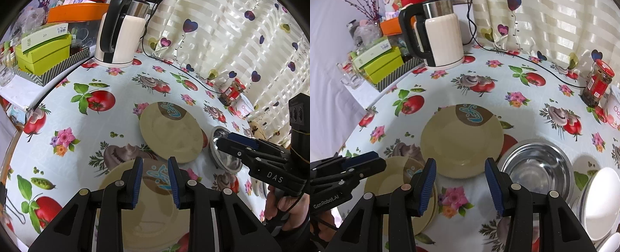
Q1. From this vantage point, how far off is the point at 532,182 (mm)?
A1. 185 mm from the camera.

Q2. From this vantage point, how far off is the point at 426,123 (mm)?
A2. 281 mm from the camera.

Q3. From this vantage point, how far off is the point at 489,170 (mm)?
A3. 102 mm from the camera.

